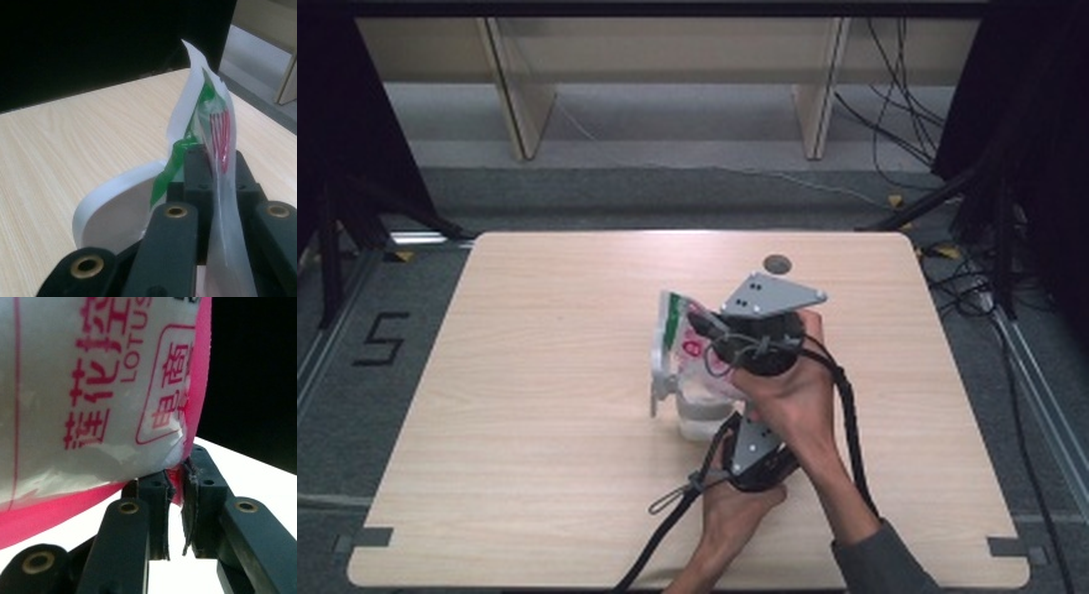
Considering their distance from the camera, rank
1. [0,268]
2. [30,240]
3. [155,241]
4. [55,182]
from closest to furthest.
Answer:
[155,241] < [0,268] < [30,240] < [55,182]

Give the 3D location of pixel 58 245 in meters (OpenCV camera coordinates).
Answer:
(-0.095, 0.105, 0.308)

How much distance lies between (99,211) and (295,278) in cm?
10.6

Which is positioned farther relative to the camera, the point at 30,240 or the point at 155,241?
the point at 30,240

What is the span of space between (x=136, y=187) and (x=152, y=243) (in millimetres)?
88

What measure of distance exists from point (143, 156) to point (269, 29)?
1.593m

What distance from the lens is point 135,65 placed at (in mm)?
964

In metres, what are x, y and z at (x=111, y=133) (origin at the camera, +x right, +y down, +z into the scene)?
(-0.056, -0.024, 0.447)

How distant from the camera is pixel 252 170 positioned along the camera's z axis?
404 millimetres

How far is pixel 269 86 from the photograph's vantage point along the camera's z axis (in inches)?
76.24

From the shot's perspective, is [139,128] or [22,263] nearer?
[22,263]

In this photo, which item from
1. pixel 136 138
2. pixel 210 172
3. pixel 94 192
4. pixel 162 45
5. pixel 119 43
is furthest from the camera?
pixel 162 45

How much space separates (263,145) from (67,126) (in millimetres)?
323

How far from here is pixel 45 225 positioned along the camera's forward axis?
0.325m

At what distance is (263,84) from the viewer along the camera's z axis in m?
1.965

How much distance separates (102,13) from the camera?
0.778 m

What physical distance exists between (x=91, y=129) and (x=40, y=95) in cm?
42.2

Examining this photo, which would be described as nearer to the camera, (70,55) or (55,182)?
(55,182)

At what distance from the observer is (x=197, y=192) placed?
3.14 inches

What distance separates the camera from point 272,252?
0.190ft

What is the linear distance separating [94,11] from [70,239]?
64.9cm

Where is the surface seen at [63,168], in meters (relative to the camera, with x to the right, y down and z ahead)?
(-0.113, 0.027, 0.388)

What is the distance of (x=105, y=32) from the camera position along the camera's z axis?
2.672 ft
